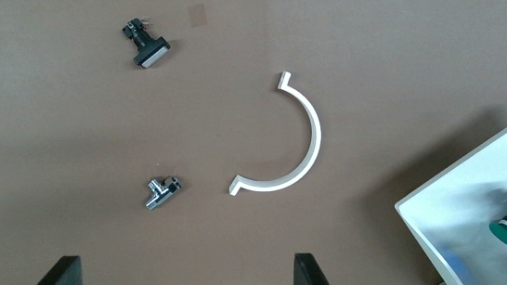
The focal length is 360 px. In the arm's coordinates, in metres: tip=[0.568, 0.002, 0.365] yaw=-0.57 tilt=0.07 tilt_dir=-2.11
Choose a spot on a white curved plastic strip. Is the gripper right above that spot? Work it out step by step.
White curved plastic strip: at (316, 143)
Where the gripper would land: (205, 130)
Offset right in the picture ≈ 0.159 m
Offset up in the picture ≈ -0.020 m
Picture right, in the arm's axes = (cos(yaw), sin(yaw)) = (cos(-0.57), sin(-0.57)) = (0.842, -0.540)
Picture up, in the arm's axes = (-sin(yaw), cos(yaw)) = (0.540, 0.842)
Move = offset right * picture right + offset up * picture up = 0.159 * (0.842, -0.540) + (-0.020) * (0.540, 0.842) = (0.123, -0.103) m
New position = tip + move = (0.568, 0.002) + (0.123, -0.103) = (0.691, -0.101) m
Distance to move = sqrt(0.123^2 + (-0.103)^2) = 0.160 m
Lined up (within 0.02 m)? 0.160 >= 0.02, so no
